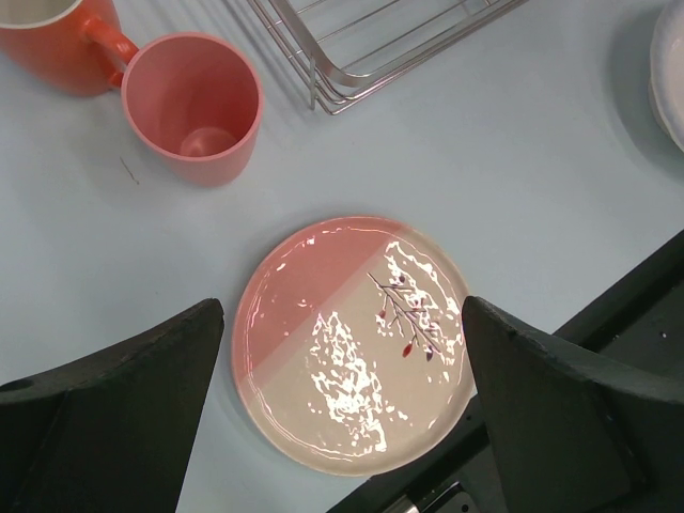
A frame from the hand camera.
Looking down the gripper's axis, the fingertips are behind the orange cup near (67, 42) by 18 cm.
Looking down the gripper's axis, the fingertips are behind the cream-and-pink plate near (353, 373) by 6 cm.
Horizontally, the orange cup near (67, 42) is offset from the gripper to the left.
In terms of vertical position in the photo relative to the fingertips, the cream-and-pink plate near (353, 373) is further down.
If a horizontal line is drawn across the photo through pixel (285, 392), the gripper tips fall above it.
